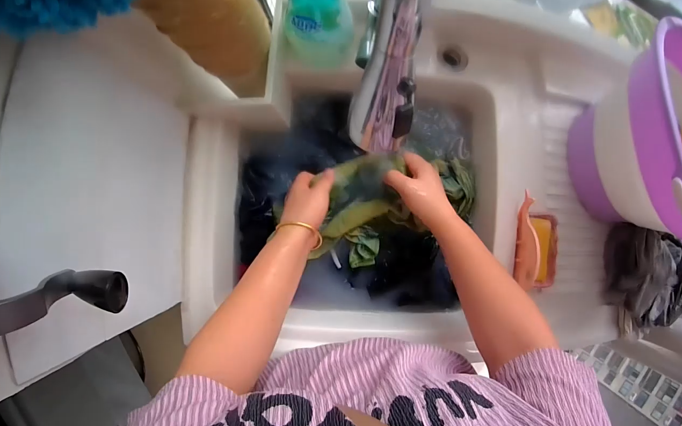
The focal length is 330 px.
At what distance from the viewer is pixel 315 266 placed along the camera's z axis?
1.929 ft

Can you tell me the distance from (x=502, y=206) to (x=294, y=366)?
40.8 cm

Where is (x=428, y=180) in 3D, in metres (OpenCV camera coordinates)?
(0.129, -0.047, 0.471)

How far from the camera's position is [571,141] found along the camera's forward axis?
48.8 cm

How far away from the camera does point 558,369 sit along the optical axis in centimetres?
27.4

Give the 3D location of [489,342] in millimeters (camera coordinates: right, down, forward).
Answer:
(189, 163, 364)

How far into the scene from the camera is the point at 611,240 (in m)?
0.484

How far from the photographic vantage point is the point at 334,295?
580mm

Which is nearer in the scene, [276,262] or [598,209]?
[276,262]

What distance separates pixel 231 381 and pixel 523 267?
0.461 m

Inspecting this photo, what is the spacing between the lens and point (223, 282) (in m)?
0.535

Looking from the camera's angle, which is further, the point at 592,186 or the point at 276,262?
the point at 592,186

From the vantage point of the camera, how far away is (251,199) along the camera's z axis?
56.0 cm

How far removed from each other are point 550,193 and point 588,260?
16.2 centimetres

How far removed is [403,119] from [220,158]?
37.7 cm

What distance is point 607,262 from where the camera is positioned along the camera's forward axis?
1.614ft

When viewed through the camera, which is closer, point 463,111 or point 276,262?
point 276,262

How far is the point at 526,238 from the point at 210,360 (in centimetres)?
49.3

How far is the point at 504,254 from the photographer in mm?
505

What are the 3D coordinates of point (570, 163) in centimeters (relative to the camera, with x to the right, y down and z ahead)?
(42.7, -8.9, 49.9)

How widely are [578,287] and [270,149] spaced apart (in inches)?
25.13
